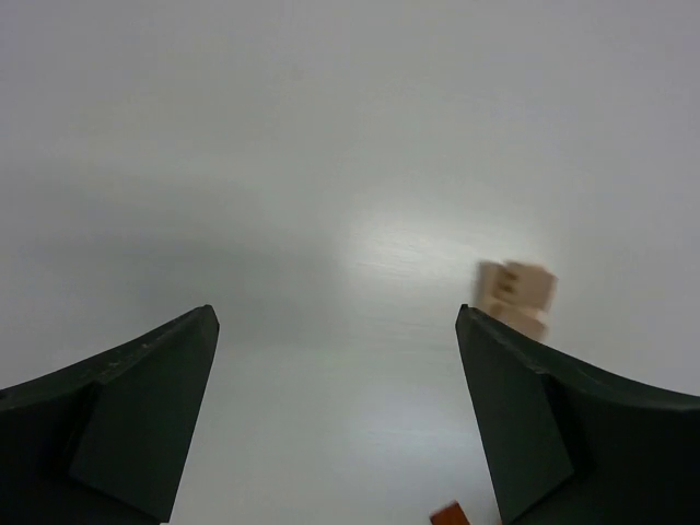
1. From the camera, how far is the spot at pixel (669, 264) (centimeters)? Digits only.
39.2
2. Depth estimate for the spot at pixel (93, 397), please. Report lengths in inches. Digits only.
3.1
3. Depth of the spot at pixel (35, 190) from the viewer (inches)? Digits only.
13.1
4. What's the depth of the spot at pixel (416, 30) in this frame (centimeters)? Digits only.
35.7
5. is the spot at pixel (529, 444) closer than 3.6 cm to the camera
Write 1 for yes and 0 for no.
0
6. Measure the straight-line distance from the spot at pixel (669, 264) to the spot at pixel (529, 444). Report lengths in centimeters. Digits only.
39.8
